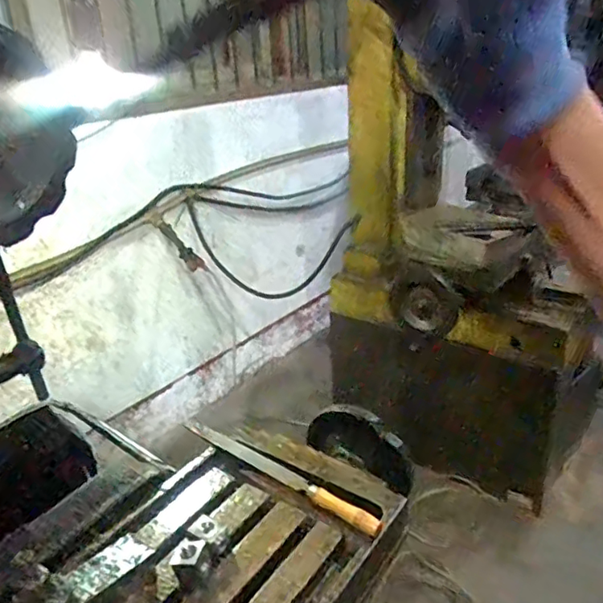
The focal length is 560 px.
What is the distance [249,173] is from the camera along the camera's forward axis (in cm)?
209.4

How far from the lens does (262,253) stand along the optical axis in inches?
90.49

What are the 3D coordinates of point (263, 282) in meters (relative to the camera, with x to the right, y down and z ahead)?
(-0.159, -0.079, 2.333)

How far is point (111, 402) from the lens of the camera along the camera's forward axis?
1854mm

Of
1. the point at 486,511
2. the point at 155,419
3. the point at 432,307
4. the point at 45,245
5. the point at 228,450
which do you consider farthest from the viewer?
the point at 155,419

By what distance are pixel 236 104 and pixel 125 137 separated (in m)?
0.482

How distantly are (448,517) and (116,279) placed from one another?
1251 mm

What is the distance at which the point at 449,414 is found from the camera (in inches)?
68.86

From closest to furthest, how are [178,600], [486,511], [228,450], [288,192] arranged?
1. [178,600]
2. [228,450]
3. [486,511]
4. [288,192]

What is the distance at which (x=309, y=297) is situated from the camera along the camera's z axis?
2564 millimetres

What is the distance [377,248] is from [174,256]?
697mm

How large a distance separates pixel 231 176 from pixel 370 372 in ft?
2.819

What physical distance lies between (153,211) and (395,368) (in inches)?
37.64

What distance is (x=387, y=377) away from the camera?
6.313 ft

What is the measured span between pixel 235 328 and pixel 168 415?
1.489ft

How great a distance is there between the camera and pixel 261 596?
48.6cm

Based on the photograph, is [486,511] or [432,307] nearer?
[432,307]

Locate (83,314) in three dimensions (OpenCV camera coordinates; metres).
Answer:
(-0.674, 0.041, 1.726)

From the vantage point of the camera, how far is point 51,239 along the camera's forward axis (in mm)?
1550

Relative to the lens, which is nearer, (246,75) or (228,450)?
(228,450)

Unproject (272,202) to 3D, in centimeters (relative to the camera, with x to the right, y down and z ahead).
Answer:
(-11.5, -39.9, 224.7)

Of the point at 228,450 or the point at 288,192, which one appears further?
the point at 288,192

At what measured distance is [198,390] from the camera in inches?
85.00
